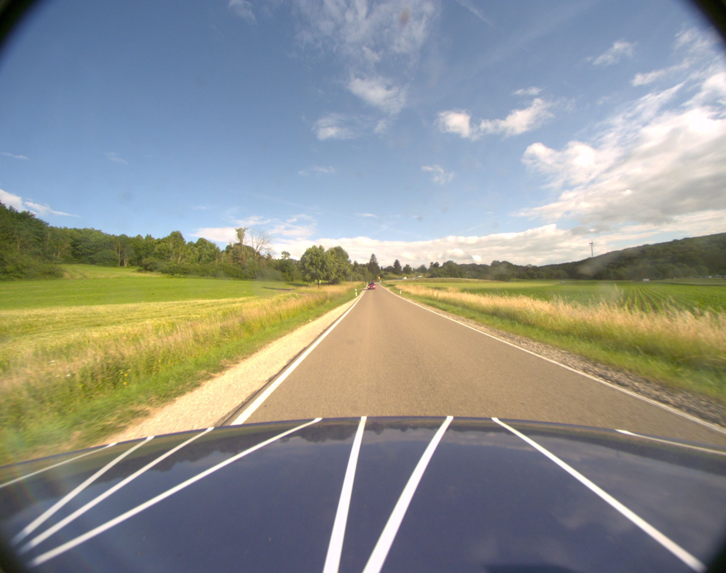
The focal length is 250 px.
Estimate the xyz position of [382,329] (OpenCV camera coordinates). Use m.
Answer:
(0.70, 1.53, 9.63)

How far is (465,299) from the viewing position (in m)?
17.3

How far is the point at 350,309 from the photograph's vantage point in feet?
62.2

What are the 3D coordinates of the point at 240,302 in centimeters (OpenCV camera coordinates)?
(-1259, 129, 2583)

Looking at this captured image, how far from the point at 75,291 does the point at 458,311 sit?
179 ft

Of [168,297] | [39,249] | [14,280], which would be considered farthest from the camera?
[39,249]

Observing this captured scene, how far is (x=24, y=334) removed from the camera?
13.0 meters

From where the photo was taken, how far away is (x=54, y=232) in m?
58.2

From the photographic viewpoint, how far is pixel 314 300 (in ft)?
65.7

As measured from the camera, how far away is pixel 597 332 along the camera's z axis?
6749mm

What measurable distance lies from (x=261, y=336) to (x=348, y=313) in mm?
6716

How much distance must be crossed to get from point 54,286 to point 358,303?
181ft

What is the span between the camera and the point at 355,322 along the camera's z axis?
12.1 meters

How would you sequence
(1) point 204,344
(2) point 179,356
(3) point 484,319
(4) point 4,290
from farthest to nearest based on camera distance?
(4) point 4,290, (3) point 484,319, (1) point 204,344, (2) point 179,356

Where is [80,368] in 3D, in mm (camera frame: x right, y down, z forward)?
(-6341, 1779, 5702)

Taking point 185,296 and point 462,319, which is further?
point 185,296

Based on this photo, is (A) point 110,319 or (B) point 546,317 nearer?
(B) point 546,317

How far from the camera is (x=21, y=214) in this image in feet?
184

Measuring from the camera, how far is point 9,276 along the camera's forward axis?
157 feet

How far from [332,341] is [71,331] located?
13448 millimetres

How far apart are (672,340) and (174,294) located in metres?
48.0

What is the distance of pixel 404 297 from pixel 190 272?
69.8 meters

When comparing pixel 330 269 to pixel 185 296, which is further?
pixel 330 269
